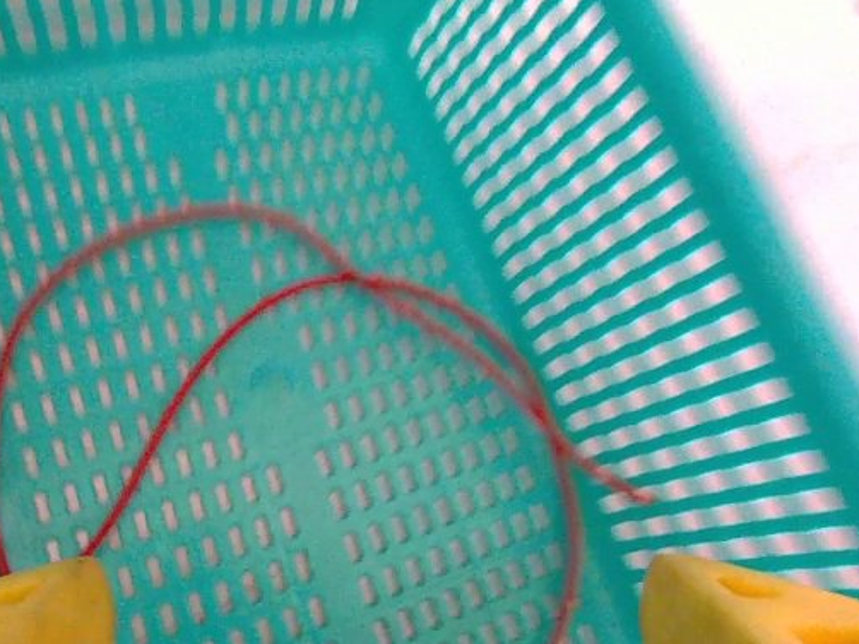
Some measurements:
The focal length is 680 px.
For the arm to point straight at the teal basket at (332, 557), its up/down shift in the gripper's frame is 9.2 centimetres down.
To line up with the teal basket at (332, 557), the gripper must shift left.
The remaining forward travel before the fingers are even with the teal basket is 10.4 centimetres.
